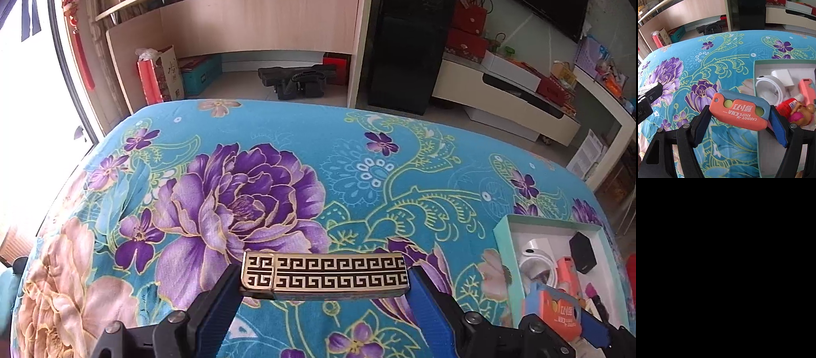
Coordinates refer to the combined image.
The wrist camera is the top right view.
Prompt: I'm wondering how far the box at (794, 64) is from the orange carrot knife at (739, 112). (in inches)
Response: Estimated: 7.6 inches.

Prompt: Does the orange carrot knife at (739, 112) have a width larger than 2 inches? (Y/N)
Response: N

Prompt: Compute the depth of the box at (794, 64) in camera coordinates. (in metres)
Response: Approximately 0.211 metres.

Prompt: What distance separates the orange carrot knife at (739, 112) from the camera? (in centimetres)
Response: Approximately 10.0 centimetres.

